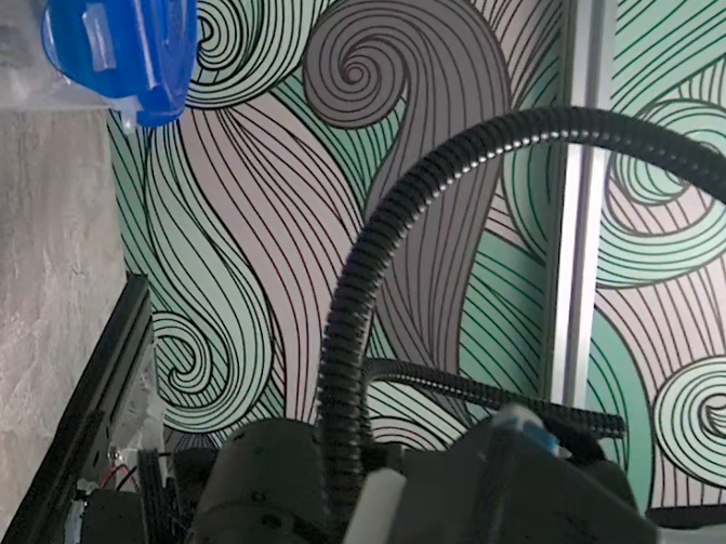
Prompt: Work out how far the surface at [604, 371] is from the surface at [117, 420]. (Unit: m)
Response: 0.479 m

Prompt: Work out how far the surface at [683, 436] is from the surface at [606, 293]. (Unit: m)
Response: 0.160 m

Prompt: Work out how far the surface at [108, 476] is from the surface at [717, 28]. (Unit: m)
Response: 0.592 m

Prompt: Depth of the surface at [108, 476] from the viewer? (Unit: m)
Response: 0.550 m

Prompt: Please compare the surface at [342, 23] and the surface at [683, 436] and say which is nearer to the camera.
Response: the surface at [342, 23]

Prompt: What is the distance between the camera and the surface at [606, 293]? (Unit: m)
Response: 0.808 m

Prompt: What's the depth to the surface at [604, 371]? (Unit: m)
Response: 0.841 m

